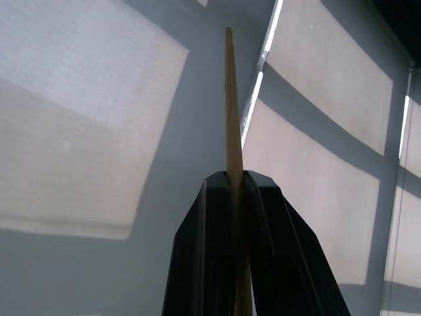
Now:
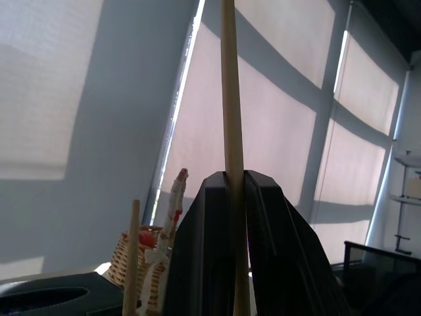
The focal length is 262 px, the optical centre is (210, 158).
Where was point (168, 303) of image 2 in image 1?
on the gripper
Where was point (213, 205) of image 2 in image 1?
on the gripper
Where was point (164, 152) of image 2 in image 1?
hidden
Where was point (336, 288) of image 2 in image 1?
on the gripper
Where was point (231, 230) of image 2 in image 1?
on the gripper
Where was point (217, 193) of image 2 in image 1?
on the gripper
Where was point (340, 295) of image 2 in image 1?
on the gripper
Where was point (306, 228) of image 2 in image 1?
on the gripper
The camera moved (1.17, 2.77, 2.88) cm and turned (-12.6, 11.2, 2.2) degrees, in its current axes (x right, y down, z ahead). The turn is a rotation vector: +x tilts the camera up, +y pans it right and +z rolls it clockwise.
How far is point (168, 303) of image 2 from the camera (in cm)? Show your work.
Match in image 1: it moves with the camera, so can't triangulate
Depth by eye ≈ 5.6 cm
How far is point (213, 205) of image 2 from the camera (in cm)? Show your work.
Match in image 1: it moves with the camera, so can't triangulate
Depth by eye ≈ 7.2 cm
